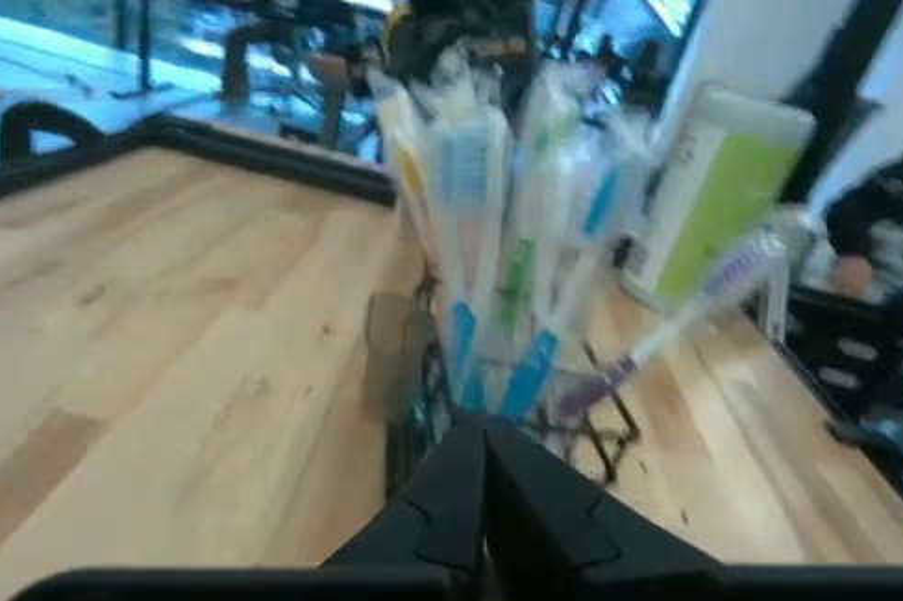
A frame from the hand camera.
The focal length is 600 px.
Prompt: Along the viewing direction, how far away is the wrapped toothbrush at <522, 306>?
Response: 205 millimetres.

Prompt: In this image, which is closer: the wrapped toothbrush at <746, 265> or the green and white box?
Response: The wrapped toothbrush.

